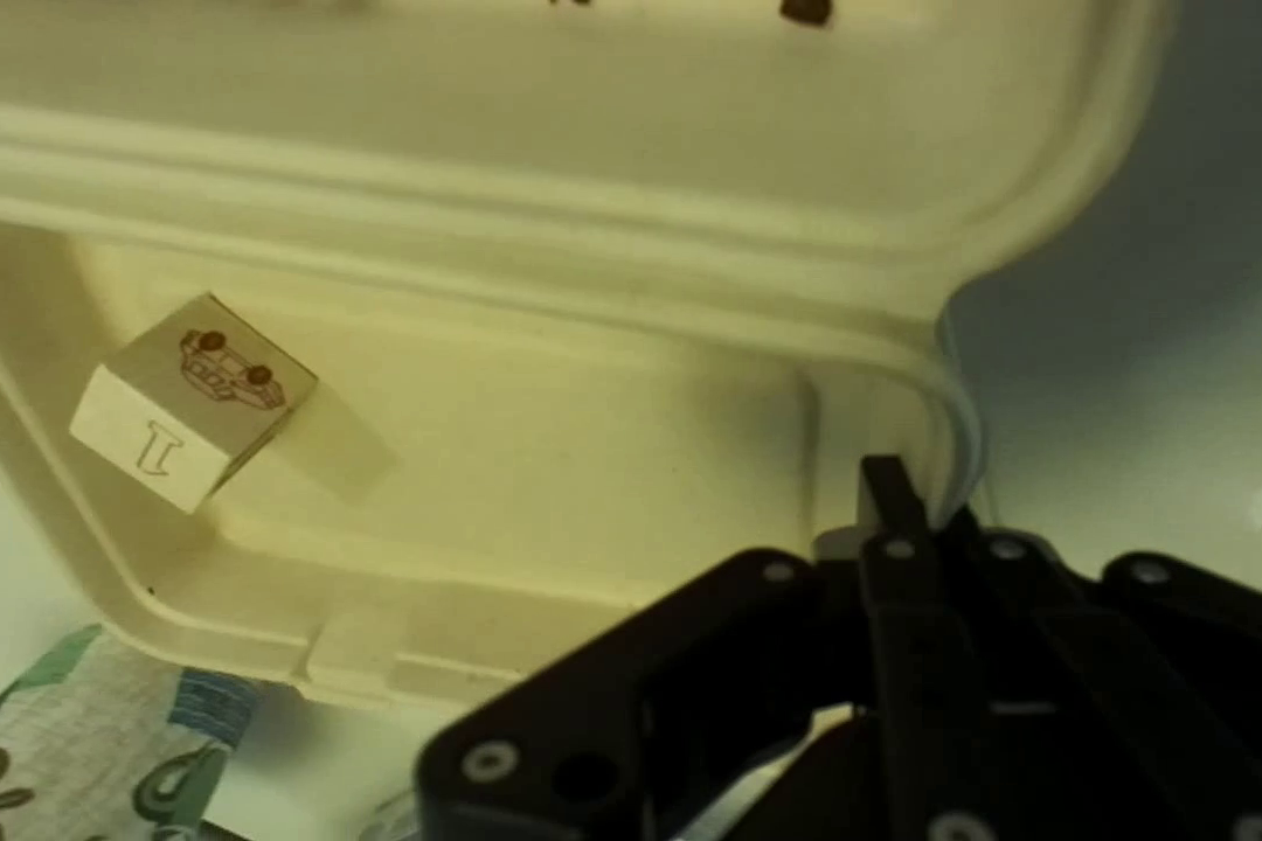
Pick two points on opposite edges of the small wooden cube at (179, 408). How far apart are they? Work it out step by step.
Actual size: about 4.2 cm
Edges: (125, 472), (250, 326)
Apparent size = sqrt((250 - 125)^2 + (472 - 326)^2) = 192 px
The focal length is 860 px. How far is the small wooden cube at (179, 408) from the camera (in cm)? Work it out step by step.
Depth = focal length * actual size / apparent size = 860 * 4.2 / 192 = 18.8 cm
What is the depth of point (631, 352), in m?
0.194
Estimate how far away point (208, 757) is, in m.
0.259
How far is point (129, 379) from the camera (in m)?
0.179
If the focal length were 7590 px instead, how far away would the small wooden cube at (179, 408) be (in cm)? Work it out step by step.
Depth = focal length * actual size / apparent size = 7590 * 4.2 / 192 = 166.0 cm
